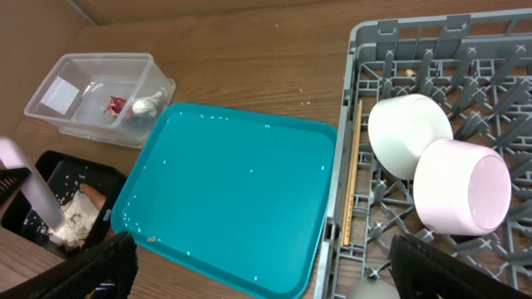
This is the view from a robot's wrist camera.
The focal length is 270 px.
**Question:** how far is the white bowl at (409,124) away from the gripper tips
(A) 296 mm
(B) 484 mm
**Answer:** (A) 296 mm

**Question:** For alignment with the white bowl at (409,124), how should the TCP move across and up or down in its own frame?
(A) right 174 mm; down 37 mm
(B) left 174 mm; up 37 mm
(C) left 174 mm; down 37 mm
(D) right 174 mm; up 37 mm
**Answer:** (A) right 174 mm; down 37 mm

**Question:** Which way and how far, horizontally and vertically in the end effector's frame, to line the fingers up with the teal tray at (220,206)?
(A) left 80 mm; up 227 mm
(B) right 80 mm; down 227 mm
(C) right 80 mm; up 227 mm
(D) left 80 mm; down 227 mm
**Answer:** (D) left 80 mm; down 227 mm

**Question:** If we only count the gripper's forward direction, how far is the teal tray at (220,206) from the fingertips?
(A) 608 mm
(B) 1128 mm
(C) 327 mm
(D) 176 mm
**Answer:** (C) 327 mm

